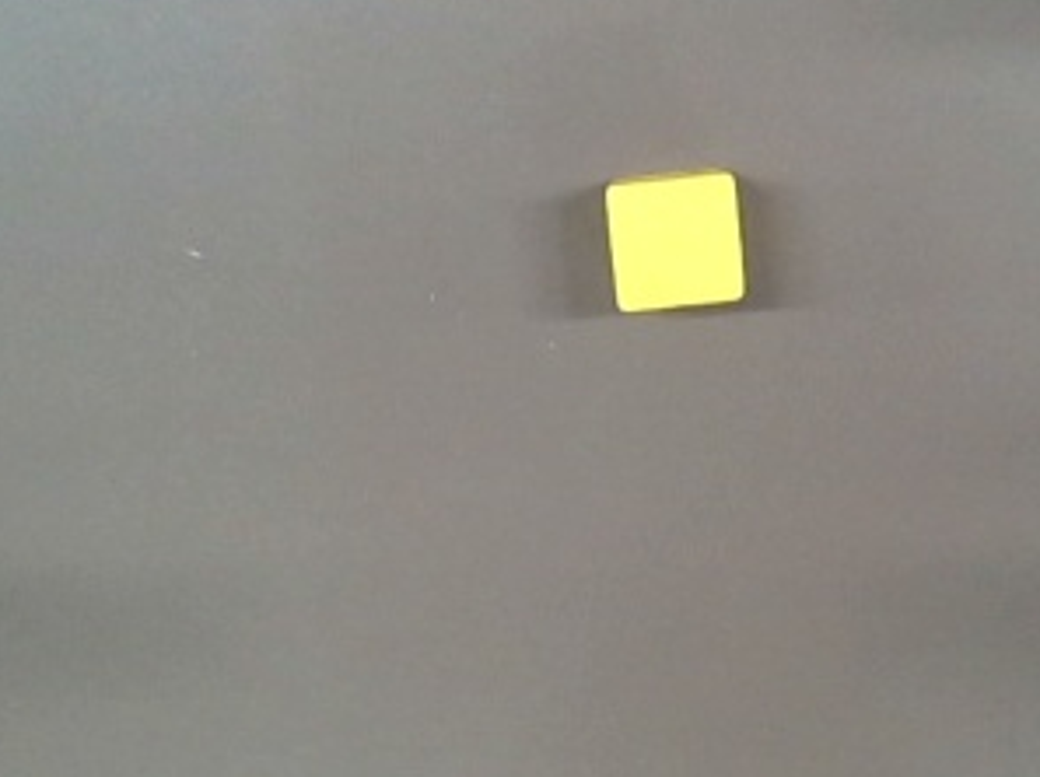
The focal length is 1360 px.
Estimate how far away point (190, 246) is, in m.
0.57
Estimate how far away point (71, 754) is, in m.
0.61
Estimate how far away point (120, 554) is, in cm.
59.7
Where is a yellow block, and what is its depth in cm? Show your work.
Pixel: (674, 225)
Edge pixels: (670, 177), (682, 306)
Apparent size = √((682 − 670)² + (306 − 177)²) = 130 px
Real size ≈ 5.0 cm
Depth = focal length × real size / apparent size = 1360 × 5.0 / 130 = 52.3 cm
